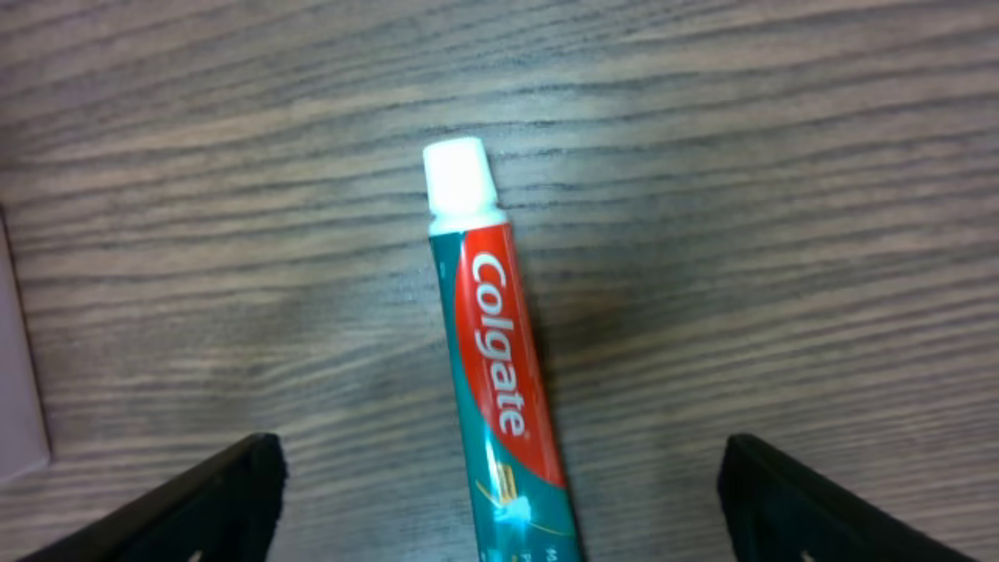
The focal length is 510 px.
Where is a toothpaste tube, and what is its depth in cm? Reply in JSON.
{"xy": [522, 512], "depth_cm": 12.7}
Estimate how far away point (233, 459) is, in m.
0.080
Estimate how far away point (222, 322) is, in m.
0.150
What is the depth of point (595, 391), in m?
0.145
